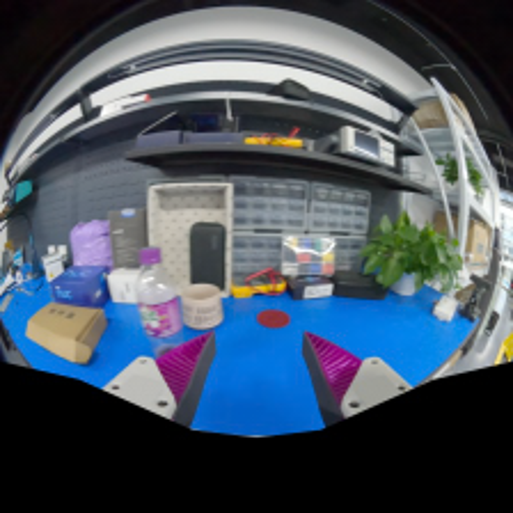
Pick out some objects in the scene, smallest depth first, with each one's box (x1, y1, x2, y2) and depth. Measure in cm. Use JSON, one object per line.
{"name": "plastic bottle", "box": [137, 247, 183, 355], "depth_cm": 22.9}
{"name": "beige cup", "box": [181, 284, 224, 330], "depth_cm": 41.6}
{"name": "green potted plant", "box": [362, 211, 463, 295], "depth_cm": 49.3}
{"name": "white box", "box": [108, 268, 140, 305], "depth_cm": 50.1}
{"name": "purple bag", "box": [71, 220, 112, 268], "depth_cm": 51.5}
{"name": "red round coaster", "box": [256, 309, 291, 327], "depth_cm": 51.8}
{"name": "white box", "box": [147, 183, 234, 298], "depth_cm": 60.0}
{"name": "clear plastic organizer box", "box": [231, 176, 309, 231], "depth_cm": 66.8}
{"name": "clear plastic organizer box", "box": [309, 183, 371, 234], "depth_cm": 69.5}
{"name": "clear plastic organizer box", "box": [231, 234, 366, 284], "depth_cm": 69.9}

